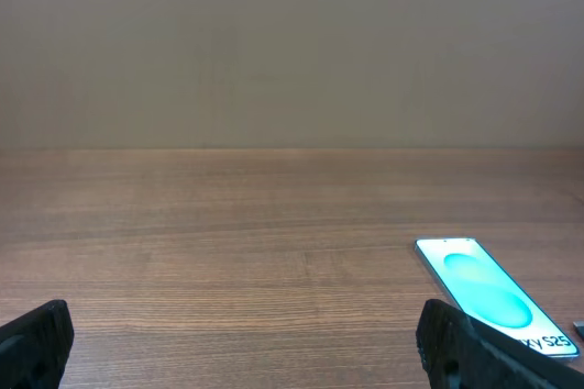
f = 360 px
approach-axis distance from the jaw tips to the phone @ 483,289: 0.188 m
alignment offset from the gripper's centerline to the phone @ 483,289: 0.222 m right, 0.156 m down
